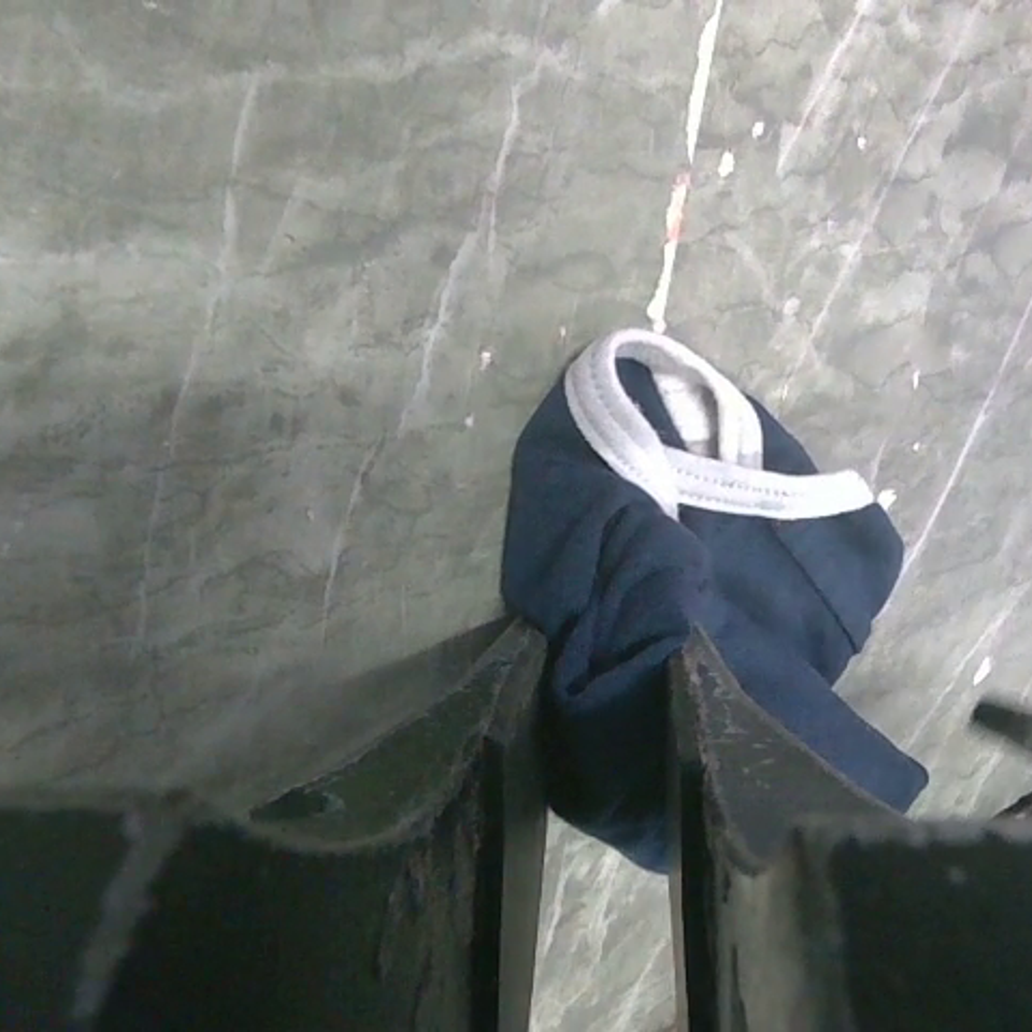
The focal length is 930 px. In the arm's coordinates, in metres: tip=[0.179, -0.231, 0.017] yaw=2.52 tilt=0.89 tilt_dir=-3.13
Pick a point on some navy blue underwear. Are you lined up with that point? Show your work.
Navy blue underwear: pixel (721, 547)
Where the gripper would land if it went straight down: (569, 608)
Error right in the picture ≈ 0.024 m
Error up in the picture ≈ 0.007 m
Picture right, in the arm's axes = (cos(yaw), sin(yaw)) = (cos(2.52), sin(2.52)) = (-0.813, 0.582)
Picture up, in the arm's axes = (-sin(yaw), cos(yaw)) = (-0.582, -0.813)
Move = error right × picture right + error up × picture up = 0.024 × (-0.813, 0.582) + 0.007 × (-0.582, -0.813) = (-0.024, 0.008) m
New position = tip + move = (0.179, -0.231) + (-0.024, 0.008) = (0.155, -0.223) m
Distance to move = √((-0.024)² + 0.008²) = 0.025 m
Lined up (within 0.02 m)? 0.025 ≥ 0.02, so no
